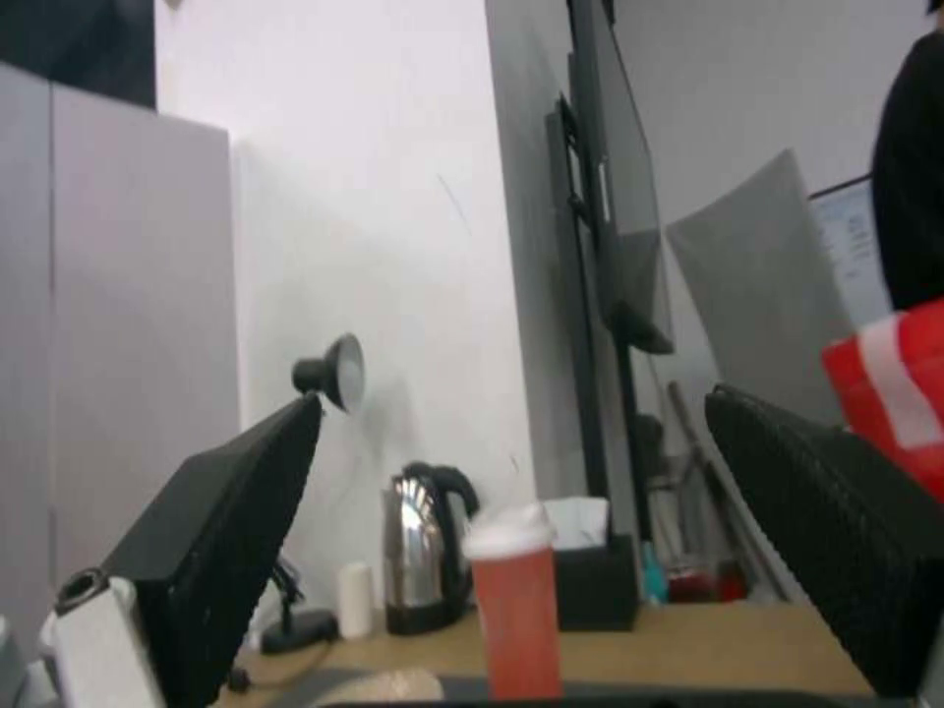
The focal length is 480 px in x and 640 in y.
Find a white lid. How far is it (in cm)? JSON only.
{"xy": [502, 532], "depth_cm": 41.8}
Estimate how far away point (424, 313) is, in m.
1.072
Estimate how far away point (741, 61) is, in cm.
282.5
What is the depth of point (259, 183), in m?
1.351
